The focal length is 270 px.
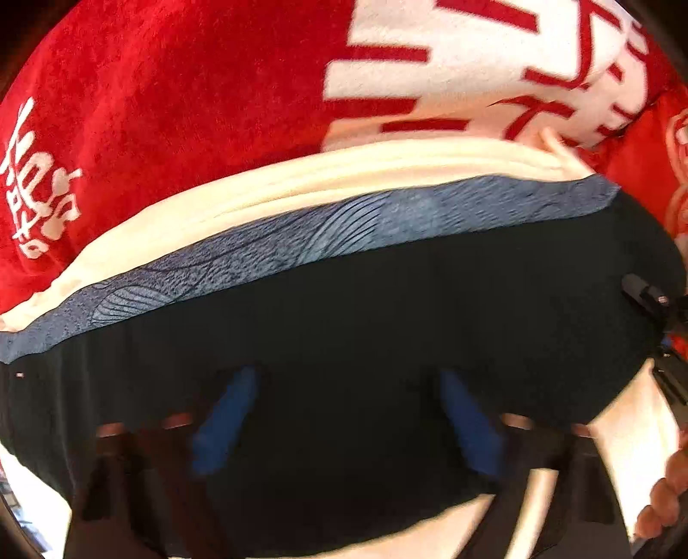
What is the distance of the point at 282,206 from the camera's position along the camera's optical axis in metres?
0.116

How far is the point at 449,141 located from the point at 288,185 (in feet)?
0.297

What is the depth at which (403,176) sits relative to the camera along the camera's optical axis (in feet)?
0.391

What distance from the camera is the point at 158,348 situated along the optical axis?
137 mm

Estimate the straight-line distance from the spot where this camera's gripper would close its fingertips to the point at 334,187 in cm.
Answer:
8.5

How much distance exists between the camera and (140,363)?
0.135 meters

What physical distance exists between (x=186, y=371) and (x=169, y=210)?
93 mm

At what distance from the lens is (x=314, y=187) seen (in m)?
0.117

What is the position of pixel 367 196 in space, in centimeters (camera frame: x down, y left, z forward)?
(-4.5, -1.0, 11.9)

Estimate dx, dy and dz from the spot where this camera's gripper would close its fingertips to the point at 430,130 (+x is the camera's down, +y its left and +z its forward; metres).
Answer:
(-0.132, -0.052, 0.001)

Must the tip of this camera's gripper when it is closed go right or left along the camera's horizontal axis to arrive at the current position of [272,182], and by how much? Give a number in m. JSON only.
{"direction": "left", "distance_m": 0.035}

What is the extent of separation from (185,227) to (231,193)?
1.15 inches

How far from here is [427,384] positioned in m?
0.124

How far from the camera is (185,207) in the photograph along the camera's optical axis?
11.6cm

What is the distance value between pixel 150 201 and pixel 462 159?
0.180m

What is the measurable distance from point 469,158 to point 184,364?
0.202 meters

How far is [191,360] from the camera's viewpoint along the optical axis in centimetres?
13.4

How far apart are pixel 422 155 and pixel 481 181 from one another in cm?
3.6

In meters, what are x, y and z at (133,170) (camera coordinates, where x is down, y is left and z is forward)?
(-0.066, 0.113, 0.096)

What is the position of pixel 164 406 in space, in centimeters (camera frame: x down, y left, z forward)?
(7.2, 11.3, 12.6)

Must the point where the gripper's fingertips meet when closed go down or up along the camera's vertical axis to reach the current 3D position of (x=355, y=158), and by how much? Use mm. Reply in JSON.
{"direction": "up", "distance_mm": 101}

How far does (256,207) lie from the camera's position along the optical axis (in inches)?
4.56
